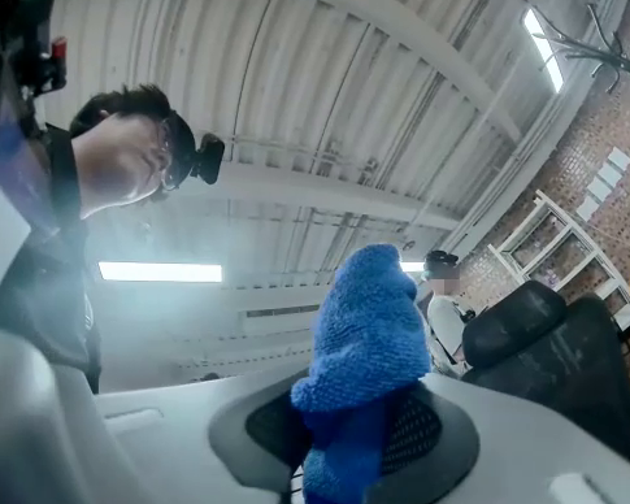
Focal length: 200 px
> Camera distance of the surface at (278, 181)?
1.6 m or so.
> Please give distance of the surface at (402, 216) from the surface at (425, 235).
The distance is about 1.1 m.
> So how far away from us is the surface at (316, 295) in this picture?
3.1 m.
> Could you estimate how far the surface at (452, 317) is from the camera?
0.7 m.
> Work out how far the surface at (425, 235) is from the camera's viewpoint.
The depth is 2.8 m.
> Depth estimate for the surface at (402, 216), please.
Depth: 2.1 m.
